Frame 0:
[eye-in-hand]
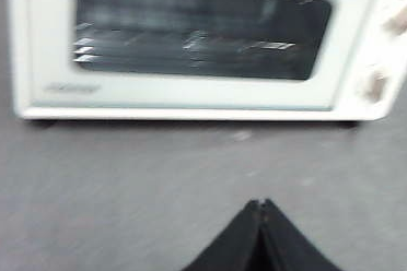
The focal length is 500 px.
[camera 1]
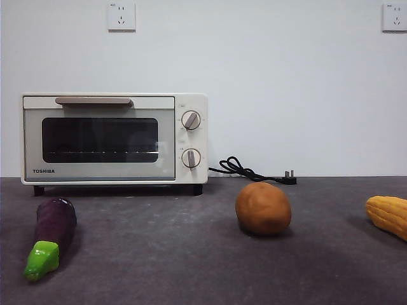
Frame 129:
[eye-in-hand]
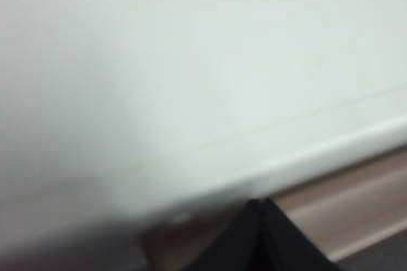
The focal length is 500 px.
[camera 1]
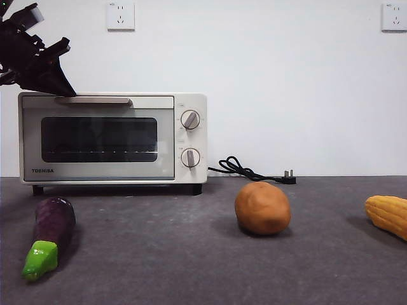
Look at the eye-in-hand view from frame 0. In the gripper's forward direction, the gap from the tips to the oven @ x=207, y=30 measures 12.7 inches.
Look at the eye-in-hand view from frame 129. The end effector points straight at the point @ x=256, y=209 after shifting 0.1 inches left and 0.3 inches up.
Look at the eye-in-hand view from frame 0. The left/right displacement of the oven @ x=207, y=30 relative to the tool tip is 1.8 inches left.
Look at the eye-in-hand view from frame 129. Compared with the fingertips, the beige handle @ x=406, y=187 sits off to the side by 1.8 inches right.
